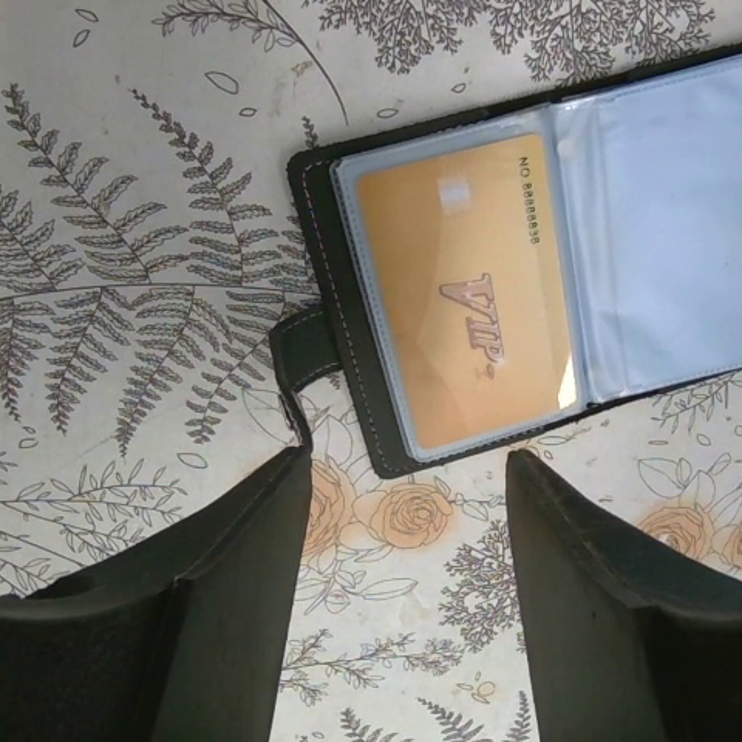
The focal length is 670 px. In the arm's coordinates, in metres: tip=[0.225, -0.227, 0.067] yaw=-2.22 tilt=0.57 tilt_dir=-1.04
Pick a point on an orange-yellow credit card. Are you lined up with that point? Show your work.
Orange-yellow credit card: pixel (455, 207)
Where the gripper would land: (368, 377)
Error right in the picture ≈ 0.025 m
Error up in the picture ≈ 0.049 m
Picture right, in the arm's axes = (cos(yaw), sin(yaw)) = (cos(-2.22), sin(-2.22)) = (-0.605, -0.797)
Picture up, in the arm's axes = (-sin(yaw), cos(yaw)) = (0.797, -0.605)
Move = error right · picture right + error up · picture up = 0.025 · (-0.605, -0.797) + 0.049 · (0.797, -0.605) = (0.024, -0.050) m
Target = tip + move = (0.225, -0.227) + (0.024, -0.050) = (0.249, -0.277) m
Distance to move = √(0.024² + (-0.050)²) = 0.055 m
Lined up (within 0.02 m)? 0.055 ≥ 0.02, so no
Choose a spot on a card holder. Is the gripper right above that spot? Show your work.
Card holder: pixel (554, 235)
Where the gripper would land: (368, 377)
Error right in the picture ≈ 0.056 m
Error up in the picture ≈ 0.040 m
Picture right, in the arm's axes = (cos(yaw), sin(yaw)) = (cos(-2.22), sin(-2.22)) = (-0.605, -0.797)
Picture up, in the arm's axes = (-sin(yaw), cos(yaw)) = (0.797, -0.605)
Move = error right · picture right + error up · picture up = 0.056 · (-0.605, -0.797) + 0.040 · (0.797, -0.605) = (-0.002, -0.069) m
Target = tip + move = (0.225, -0.227) + (-0.002, -0.069) = (0.223, -0.296) m
Distance to move = √((-0.002)² + (-0.069)²) = 0.069 m
Lined up (within 0.02 m)? 0.069 ≥ 0.02, so no
